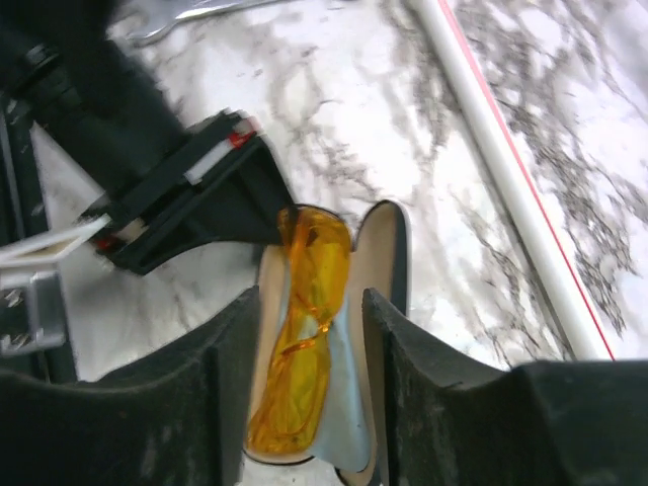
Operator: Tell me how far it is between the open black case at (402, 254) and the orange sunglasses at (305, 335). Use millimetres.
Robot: 78
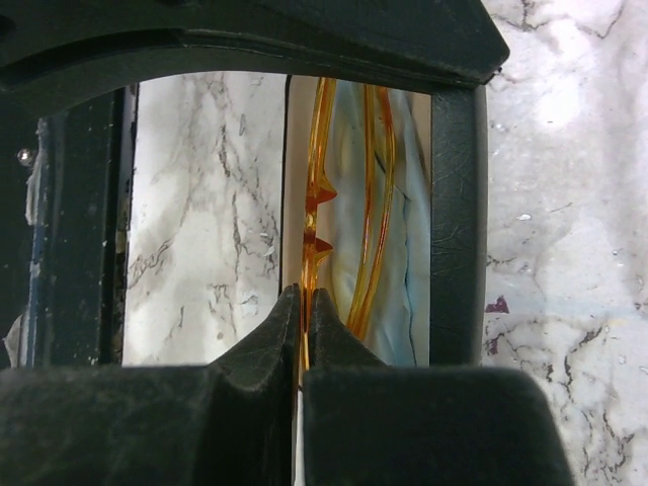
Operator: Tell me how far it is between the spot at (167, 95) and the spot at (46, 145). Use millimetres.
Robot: 108
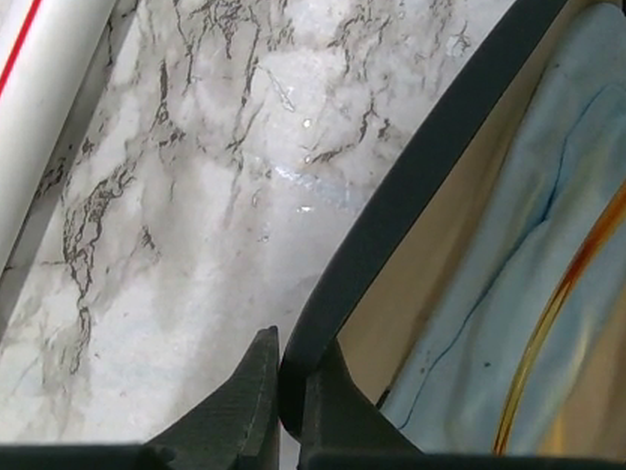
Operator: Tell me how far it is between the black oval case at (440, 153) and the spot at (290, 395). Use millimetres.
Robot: 59
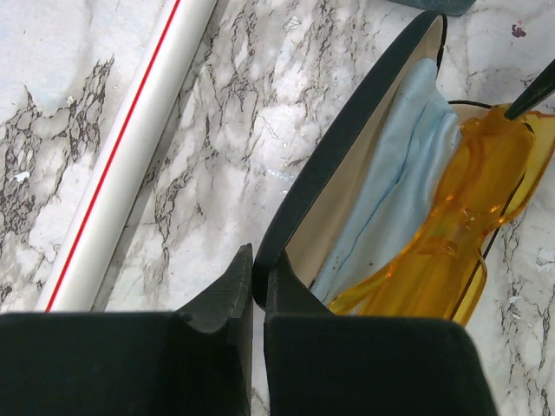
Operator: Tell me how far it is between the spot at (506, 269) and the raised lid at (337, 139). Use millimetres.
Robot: 140
